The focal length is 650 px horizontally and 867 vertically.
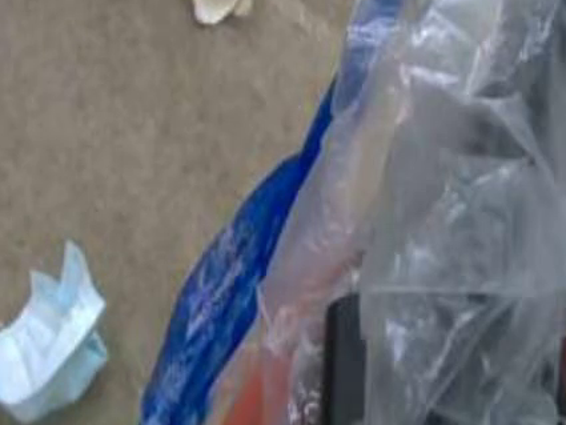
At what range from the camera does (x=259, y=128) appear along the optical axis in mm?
751

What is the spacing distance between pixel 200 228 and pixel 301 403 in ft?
1.718

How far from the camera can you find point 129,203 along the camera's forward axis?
2.101 feet

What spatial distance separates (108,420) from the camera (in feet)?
1.672

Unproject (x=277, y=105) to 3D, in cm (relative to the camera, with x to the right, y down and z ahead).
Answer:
(-0.3, -9.3, 78.1)

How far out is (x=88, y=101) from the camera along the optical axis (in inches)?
27.71

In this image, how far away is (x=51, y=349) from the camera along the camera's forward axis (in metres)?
0.476

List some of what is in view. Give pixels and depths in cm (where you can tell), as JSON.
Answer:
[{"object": "clear bag", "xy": [522, 153]}, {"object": "blue tissue", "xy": [36, 341], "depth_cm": 51.7}]

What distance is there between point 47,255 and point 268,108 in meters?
0.291

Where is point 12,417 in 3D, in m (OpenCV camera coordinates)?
(-0.196, 0.114, 0.493)

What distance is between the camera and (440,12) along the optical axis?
4.15 inches

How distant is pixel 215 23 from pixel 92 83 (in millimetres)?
183

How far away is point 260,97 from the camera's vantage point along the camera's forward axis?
78.3 cm

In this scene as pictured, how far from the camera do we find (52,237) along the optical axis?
23.38 inches
